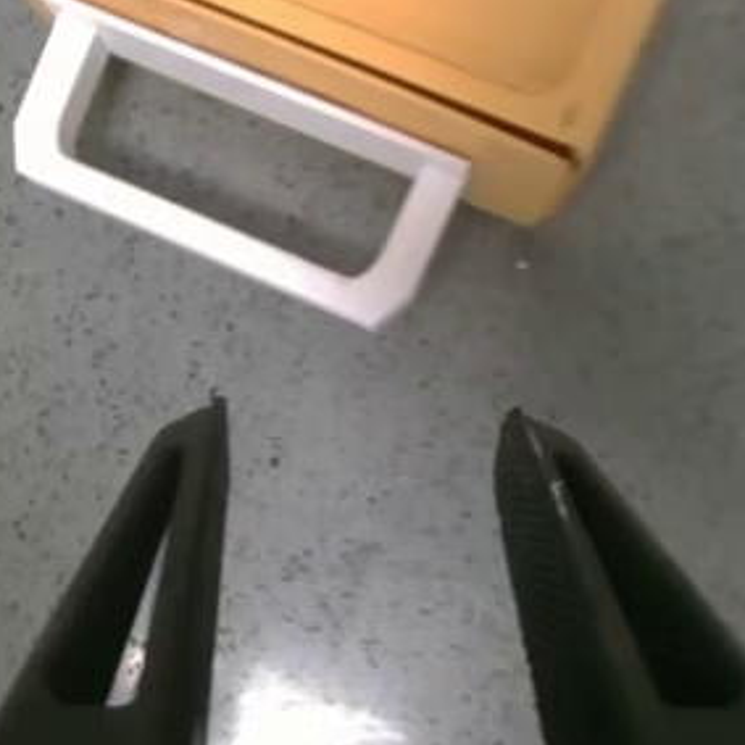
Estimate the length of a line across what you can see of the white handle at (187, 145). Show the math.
Real span ≈ 14.5 cm
Edges: (34, 80), (433, 251)
Span in the image = √((433 − 34)² + (251 − 80)²) = 434 px
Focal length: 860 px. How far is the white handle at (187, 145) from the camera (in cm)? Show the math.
Depth = focal length × real span / span in the image = 860 × 14.5 / 434 = 28.7 cm
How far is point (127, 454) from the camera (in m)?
0.328
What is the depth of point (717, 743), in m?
0.085
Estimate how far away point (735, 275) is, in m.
0.300
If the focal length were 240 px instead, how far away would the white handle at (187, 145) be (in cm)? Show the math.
Depth = focal length × real span / span in the image = 240 × 14.5 / 434 = 8.0 cm
